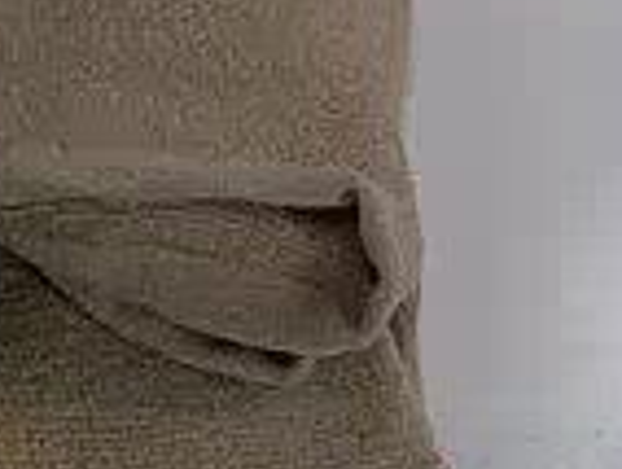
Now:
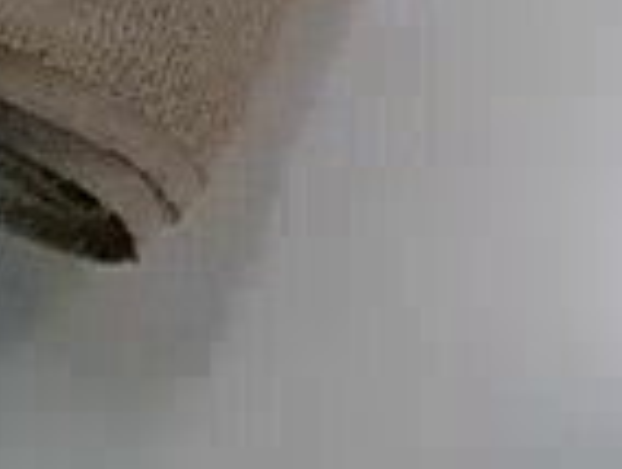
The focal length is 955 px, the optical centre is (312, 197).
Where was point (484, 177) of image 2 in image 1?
out of view
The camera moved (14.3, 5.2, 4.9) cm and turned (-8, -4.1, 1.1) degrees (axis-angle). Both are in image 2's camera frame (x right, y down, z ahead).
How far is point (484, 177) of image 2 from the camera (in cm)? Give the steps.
In image 1: out of view, so can't triangulate
Depth ≈ 26.2 cm
